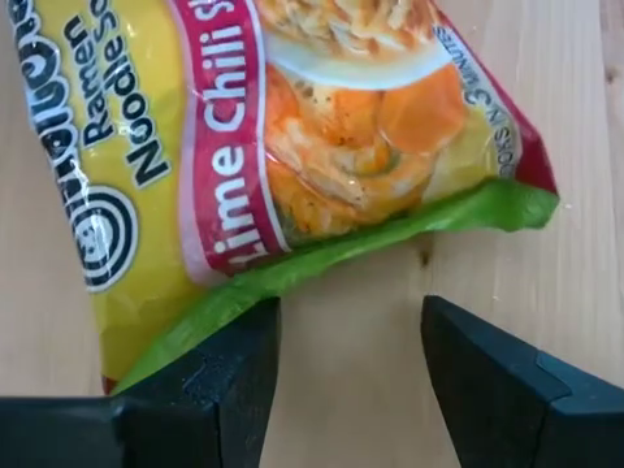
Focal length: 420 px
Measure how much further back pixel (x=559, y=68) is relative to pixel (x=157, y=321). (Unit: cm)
3.8
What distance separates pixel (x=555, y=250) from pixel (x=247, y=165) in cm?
8.7
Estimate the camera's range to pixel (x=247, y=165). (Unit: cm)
8.6
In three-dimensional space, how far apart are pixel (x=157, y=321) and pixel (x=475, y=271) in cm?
8.2
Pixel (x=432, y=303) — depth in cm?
10.1
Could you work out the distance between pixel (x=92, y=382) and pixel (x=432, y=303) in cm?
9.8
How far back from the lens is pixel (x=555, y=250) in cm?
11.4
